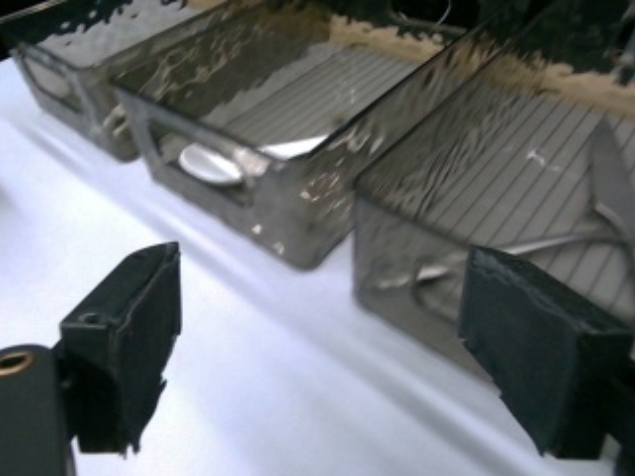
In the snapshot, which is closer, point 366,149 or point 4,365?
point 4,365

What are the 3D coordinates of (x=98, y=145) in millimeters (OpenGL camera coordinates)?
(-175, 74, -328)

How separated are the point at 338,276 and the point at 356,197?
0.249ft

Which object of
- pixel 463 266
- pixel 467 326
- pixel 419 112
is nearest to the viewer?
pixel 467 326

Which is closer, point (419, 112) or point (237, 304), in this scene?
point (237, 304)

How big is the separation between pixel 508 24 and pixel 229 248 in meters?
0.239

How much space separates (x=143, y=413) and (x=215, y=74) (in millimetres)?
288

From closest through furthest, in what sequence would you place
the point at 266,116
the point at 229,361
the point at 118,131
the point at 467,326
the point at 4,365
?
the point at 4,365 < the point at 467,326 < the point at 229,361 < the point at 118,131 < the point at 266,116

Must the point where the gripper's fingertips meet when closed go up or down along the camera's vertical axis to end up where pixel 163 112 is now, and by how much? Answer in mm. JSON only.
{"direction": "up", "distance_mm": 73}

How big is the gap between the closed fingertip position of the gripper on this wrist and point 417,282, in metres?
0.079

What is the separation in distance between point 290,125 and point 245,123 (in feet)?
0.124

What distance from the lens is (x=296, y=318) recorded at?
21.8 centimetres

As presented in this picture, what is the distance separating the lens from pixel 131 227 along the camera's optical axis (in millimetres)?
270

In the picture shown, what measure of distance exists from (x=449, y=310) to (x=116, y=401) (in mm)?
140

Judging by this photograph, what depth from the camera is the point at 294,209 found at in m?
0.205

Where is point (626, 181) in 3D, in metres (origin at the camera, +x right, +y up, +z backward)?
(0.182, 0.034, -0.273)

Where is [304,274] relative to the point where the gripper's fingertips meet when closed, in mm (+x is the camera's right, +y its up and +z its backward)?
(-6, -14, -124)

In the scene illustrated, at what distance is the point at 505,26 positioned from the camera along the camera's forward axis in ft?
0.969

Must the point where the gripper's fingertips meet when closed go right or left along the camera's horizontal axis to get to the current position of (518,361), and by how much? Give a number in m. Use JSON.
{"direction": "right", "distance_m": 0.039}

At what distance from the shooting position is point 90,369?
62mm

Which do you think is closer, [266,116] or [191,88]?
[191,88]

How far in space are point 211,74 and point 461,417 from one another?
270mm

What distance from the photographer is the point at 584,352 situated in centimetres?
6.9

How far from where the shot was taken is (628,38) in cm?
30.4

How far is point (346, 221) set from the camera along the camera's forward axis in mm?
245

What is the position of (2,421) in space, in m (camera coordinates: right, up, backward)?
(-0.037, -0.022, -0.048)

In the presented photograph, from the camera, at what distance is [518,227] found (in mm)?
254
